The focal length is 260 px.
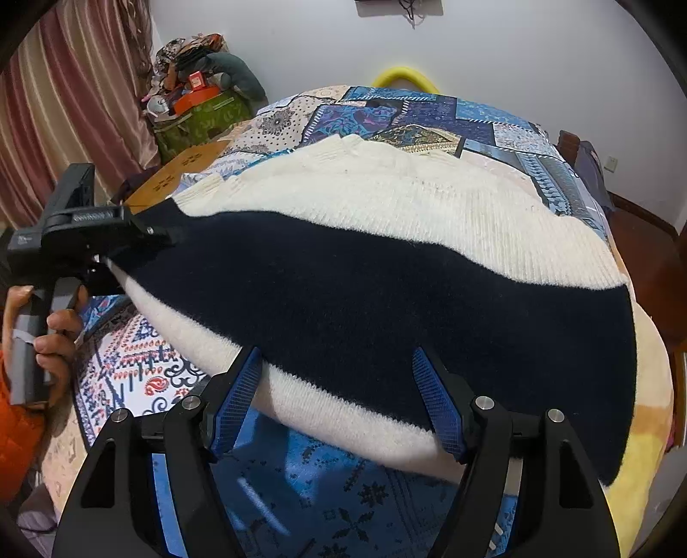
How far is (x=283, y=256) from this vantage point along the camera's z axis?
143 mm

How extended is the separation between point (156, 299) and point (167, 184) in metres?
0.680

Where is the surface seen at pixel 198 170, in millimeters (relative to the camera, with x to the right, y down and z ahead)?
(-382, -322, 622)

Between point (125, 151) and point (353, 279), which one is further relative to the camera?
point (125, 151)

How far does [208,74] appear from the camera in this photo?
104.1 centimetres

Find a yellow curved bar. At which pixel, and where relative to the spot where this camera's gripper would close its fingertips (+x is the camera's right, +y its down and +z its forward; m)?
(403, 75), offset (0.341, -1.079, 0.853)

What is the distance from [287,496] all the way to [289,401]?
4.9 centimetres

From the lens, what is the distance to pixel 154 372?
0.417ft

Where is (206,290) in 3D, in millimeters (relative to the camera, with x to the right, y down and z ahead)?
(-72, 3, 136)

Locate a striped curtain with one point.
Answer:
(72, 86)

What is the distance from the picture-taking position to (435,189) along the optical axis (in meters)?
0.168

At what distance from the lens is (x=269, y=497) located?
90 millimetres

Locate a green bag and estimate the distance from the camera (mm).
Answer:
(202,120), 1129 mm

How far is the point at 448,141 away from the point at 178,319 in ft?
1.104

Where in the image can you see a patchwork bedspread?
(430,112)

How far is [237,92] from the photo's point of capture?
1.232 meters

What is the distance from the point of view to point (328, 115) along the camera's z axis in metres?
0.527

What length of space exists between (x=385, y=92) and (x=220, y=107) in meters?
1.158

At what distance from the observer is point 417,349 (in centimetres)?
10.0

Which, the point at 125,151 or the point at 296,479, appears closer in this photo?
the point at 296,479

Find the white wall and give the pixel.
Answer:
(515,51)

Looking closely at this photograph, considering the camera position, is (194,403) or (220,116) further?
(220,116)
